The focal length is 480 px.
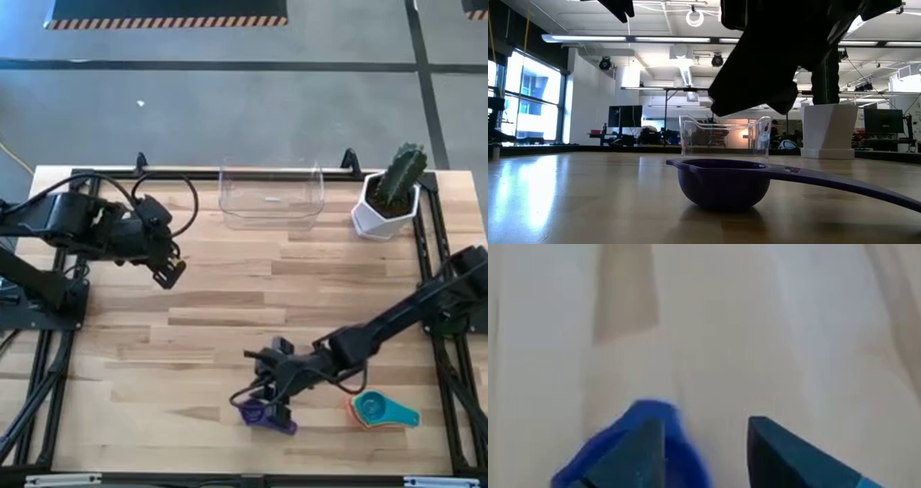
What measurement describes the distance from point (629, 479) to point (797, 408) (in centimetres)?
10.8

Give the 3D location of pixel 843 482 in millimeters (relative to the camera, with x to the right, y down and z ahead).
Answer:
(21, 18, 76)

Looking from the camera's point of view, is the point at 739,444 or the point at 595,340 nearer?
the point at 739,444

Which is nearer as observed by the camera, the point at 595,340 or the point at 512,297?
the point at 595,340

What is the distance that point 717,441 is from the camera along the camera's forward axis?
6.93 inches

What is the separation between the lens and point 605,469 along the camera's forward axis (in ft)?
0.252

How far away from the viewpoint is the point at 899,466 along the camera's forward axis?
156 mm

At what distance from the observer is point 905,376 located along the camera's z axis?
16.5cm

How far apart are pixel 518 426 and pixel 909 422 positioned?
6.05 inches

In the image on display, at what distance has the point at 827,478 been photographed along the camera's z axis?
3.01 inches

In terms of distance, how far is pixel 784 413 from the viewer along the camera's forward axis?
173mm

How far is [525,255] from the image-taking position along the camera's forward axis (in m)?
0.240

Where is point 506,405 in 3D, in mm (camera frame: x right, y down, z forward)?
(-89, 18, 210)

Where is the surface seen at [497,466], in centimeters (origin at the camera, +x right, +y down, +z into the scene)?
(-8.9, 4.3, 20.0)

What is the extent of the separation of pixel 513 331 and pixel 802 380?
137mm

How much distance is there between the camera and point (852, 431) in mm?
164

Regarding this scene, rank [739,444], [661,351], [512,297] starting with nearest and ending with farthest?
[739,444] → [661,351] → [512,297]

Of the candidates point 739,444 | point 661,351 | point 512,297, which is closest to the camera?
point 739,444

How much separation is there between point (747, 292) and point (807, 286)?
0.023m

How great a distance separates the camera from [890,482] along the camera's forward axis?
15.5cm
